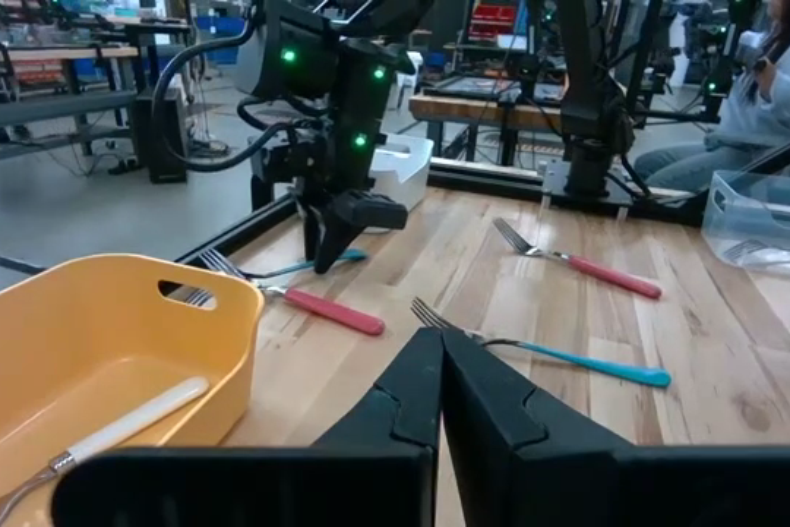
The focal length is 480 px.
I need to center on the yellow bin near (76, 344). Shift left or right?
Left.

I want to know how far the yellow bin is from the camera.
Around 306 mm.

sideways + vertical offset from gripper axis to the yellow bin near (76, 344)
Left by 222 mm / down by 96 mm.

